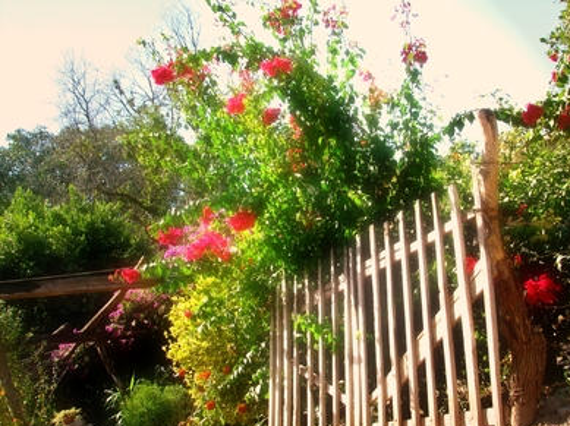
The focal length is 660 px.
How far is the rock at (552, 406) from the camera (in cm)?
390.6
